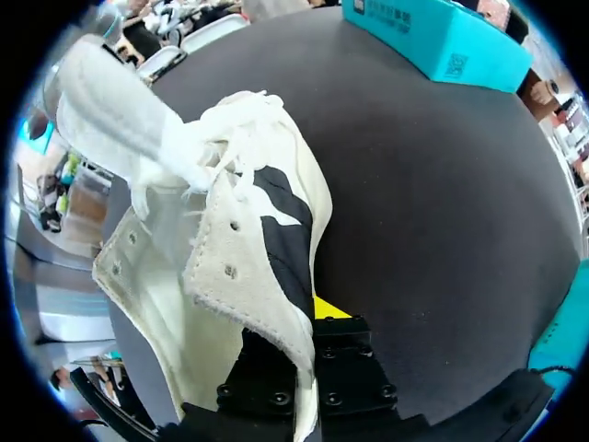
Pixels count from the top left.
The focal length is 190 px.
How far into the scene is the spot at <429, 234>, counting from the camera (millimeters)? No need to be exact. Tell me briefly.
Looks like 141 mm.
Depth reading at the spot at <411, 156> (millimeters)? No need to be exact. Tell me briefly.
Maybe 159 mm.
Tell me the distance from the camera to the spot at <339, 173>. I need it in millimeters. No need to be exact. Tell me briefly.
The spot at <339, 173> sits about 167 mm away.
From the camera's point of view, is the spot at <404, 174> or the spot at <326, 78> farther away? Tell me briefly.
The spot at <326, 78> lies farther out.
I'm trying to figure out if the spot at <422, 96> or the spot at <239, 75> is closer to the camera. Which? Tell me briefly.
Should be the spot at <422, 96>.
